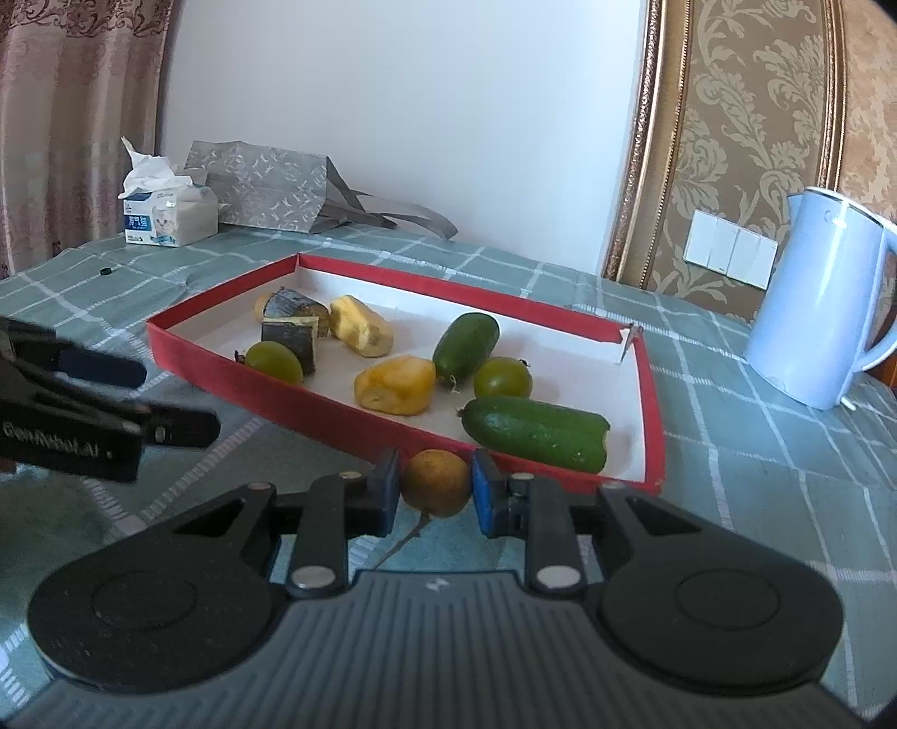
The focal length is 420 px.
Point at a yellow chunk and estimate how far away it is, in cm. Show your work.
Location: (396, 386)
Edges: (355, 379), (434, 389)
Apparent size = √((434 - 355)² + (389 - 379)²) = 80 px
Real size ≈ 4.5 cm
Depth = focal length · real size / apparent size = 420 · 4.5 / 80 = 23.6 cm
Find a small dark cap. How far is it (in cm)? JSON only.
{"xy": [105, 271], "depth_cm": 38.0}
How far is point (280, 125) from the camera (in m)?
0.823
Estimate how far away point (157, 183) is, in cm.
45.8
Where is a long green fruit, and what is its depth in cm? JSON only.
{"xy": [536, 433], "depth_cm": 19.8}
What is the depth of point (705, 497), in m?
0.200
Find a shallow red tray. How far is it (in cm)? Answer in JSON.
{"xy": [197, 354], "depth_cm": 21.5}
